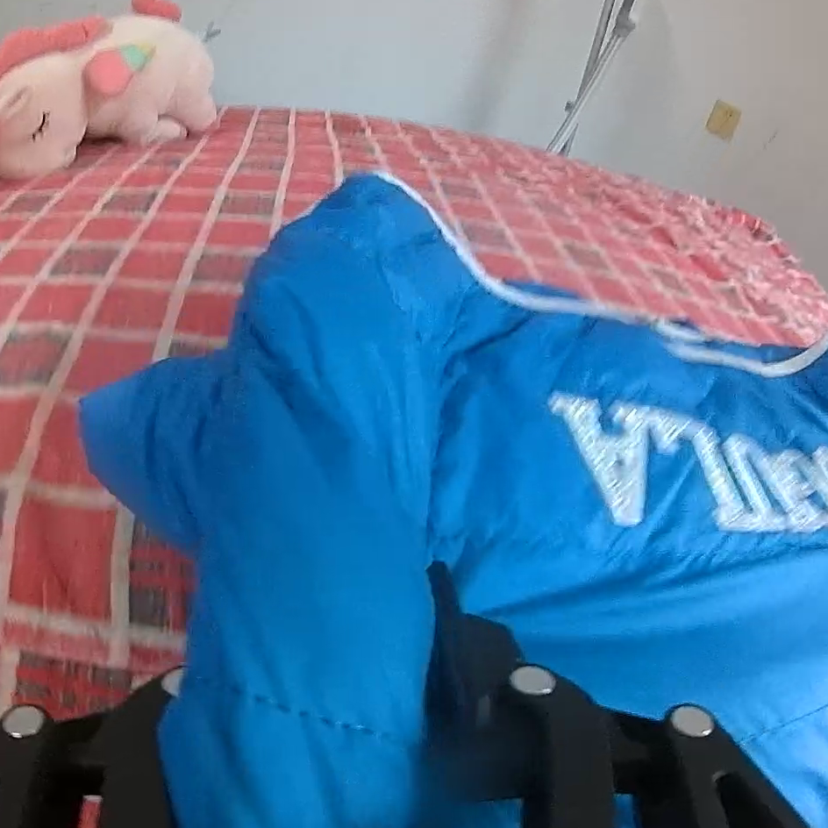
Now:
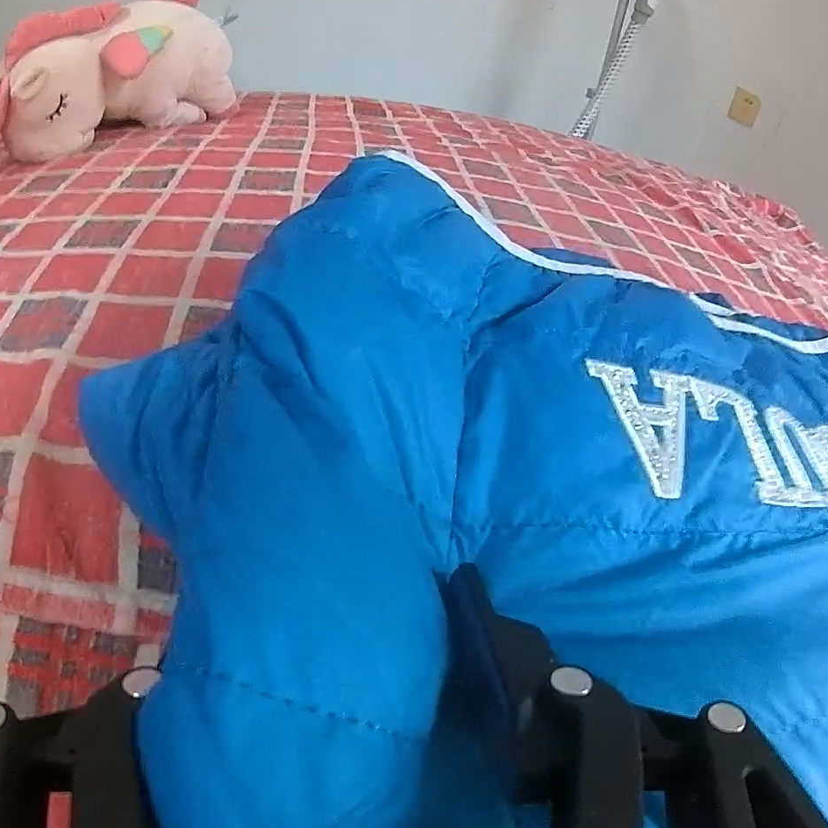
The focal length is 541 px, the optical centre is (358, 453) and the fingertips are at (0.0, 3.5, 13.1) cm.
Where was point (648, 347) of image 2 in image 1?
[611, 382]
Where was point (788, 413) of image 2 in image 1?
[752, 440]
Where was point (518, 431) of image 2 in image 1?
[492, 452]
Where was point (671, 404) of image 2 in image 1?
[633, 436]
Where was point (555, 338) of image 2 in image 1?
[524, 370]
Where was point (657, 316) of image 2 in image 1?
[621, 351]
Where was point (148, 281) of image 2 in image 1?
[131, 312]
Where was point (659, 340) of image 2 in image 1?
[622, 375]
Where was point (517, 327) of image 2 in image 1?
[488, 357]
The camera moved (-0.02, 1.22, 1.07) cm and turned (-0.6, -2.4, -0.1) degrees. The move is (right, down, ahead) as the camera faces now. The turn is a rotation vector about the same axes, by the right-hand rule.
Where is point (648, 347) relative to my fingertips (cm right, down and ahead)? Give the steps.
Match in image 1: (611, 382)
Lens distortion: too large to triangulate
Depth by eye ≈ 16.9 cm
Right of the camera ≈ 10.3 cm
Down from the camera ≈ -3.7 cm
Offset = (right, down, depth) − fingertips = (10.3, -3.7, 16.9) − (0.0, 3.5, 13.1) = (10.3, -7.2, 3.8) cm
If I closed now, would that point be between the fingertips? no
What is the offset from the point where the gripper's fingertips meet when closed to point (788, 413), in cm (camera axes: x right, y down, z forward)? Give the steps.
Match in image 1: (752, 440)
Lens distortion: too large to triangulate
Depth by eye ≈ 17.0 cm
Right of the camera ≈ 17.8 cm
Down from the camera ≈ -1.6 cm
Offset = (right, down, depth) − fingertips = (17.8, -1.6, 17.0) − (0.0, 3.5, 13.1) = (17.8, -5.1, 3.9) cm
If I closed now, would that point be between the fingertips? no
